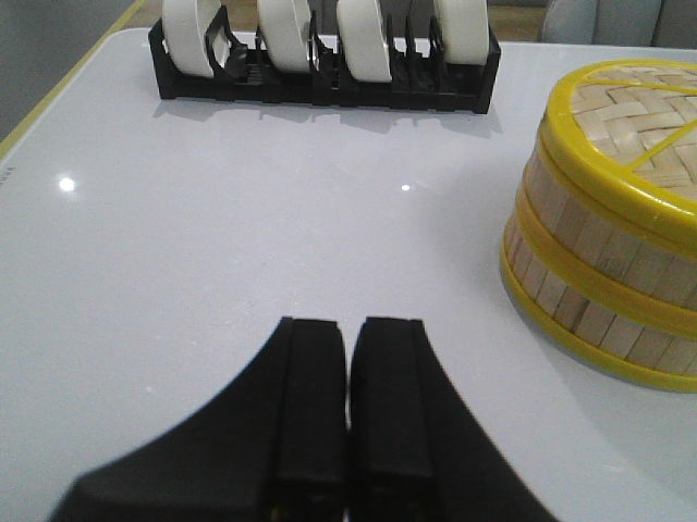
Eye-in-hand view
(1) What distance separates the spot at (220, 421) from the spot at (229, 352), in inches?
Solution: 12.4 inches
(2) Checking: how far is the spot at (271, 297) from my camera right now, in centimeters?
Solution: 42.1 centimeters
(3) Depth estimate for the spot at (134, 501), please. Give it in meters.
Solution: 0.061 meters
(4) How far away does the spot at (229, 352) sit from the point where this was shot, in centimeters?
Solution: 38.1 centimeters
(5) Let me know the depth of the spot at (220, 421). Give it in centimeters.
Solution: 7.9 centimeters
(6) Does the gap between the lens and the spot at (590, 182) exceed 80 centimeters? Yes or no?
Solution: No
